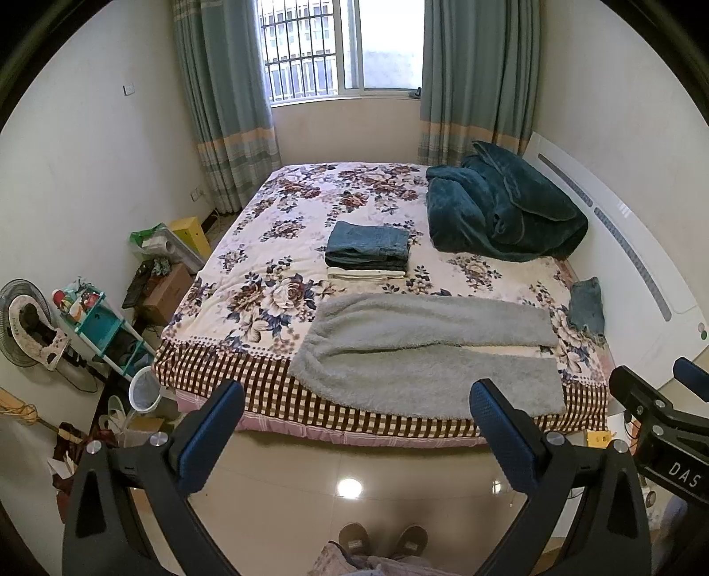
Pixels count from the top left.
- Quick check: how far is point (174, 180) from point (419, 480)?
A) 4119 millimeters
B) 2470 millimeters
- B
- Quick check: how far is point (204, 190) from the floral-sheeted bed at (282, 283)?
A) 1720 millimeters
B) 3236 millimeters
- A
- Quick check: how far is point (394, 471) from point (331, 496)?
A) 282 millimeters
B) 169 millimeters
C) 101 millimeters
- A
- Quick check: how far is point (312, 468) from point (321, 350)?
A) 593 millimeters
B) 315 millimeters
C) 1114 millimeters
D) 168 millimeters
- A
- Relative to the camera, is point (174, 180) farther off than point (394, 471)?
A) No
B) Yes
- B
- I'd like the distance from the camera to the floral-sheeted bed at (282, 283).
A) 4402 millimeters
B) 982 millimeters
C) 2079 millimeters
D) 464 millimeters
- B
